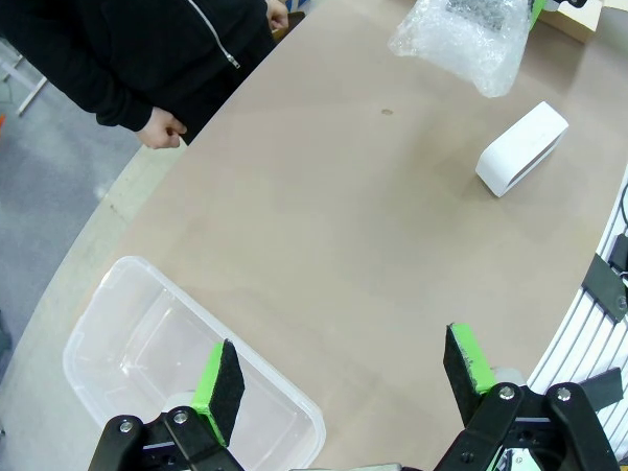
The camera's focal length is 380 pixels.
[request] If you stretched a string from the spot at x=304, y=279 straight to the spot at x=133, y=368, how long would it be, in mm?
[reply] About 298 mm.
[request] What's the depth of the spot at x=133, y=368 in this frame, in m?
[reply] Close to 0.500 m.
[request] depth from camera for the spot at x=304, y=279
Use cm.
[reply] That's 48.4 cm.
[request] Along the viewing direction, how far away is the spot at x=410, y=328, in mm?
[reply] Roughly 440 mm from the viewpoint.
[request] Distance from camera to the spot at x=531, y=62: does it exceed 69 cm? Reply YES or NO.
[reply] NO
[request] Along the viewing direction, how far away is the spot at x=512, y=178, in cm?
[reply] Its depth is about 39.9 cm.
